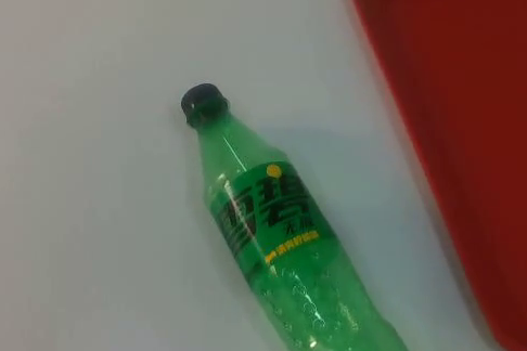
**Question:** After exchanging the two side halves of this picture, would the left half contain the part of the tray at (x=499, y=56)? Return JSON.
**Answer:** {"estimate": "yes"}

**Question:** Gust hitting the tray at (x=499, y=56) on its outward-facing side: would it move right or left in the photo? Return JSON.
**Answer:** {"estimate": "left"}

